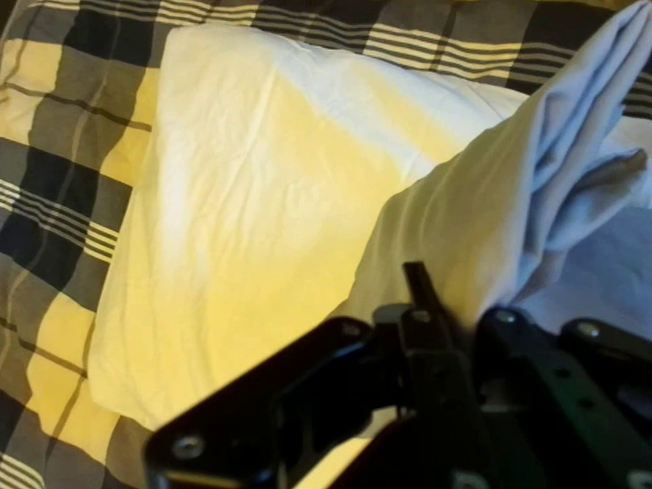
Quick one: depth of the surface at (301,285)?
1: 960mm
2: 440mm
2
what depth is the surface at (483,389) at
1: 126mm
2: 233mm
1
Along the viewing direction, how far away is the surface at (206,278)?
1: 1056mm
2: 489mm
2
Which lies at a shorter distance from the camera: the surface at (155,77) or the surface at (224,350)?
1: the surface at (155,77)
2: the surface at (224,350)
2
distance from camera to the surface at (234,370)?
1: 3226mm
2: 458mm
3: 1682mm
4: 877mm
2
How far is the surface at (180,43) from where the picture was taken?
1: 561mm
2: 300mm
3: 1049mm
1
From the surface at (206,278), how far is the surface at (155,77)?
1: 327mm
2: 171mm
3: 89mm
1
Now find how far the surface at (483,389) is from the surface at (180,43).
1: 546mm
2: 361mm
1
